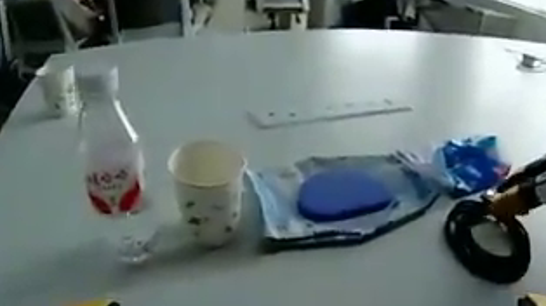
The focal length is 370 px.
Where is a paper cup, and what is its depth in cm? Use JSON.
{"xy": [207, 167], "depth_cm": 33.7}
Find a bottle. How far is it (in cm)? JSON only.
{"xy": [110, 141], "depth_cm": 24.1}
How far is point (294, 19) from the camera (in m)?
3.42
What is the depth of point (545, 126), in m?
0.67
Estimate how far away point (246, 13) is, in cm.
317.3
